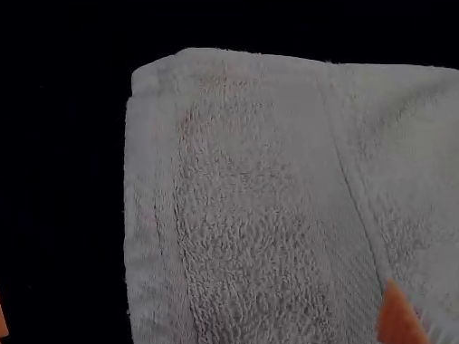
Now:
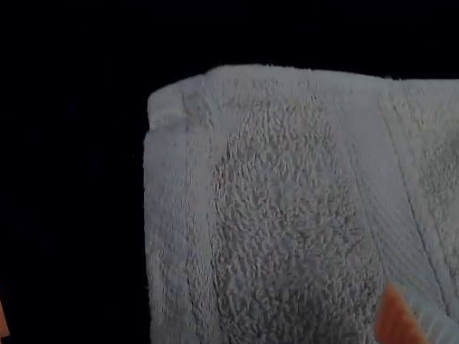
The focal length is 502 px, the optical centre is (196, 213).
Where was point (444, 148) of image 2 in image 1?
[373, 117]
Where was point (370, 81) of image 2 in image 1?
[311, 63]
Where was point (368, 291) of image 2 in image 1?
[298, 221]
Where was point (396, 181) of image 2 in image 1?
[327, 140]
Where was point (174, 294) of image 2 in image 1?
[143, 216]
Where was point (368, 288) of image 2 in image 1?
[299, 219]
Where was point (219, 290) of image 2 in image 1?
[178, 214]
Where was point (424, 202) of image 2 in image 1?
[351, 157]
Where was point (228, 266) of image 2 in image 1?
[186, 196]
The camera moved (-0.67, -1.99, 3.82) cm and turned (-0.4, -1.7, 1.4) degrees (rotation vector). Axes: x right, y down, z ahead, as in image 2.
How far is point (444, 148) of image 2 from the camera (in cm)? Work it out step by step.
Same point in image 1: (373, 117)
Lens distortion: too large to triangulate
Depth ≈ 14.5 cm
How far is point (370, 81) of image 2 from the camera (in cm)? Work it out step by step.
Same point in image 1: (311, 63)
Lens distortion: too large to triangulate
Depth ≈ 15.4 cm
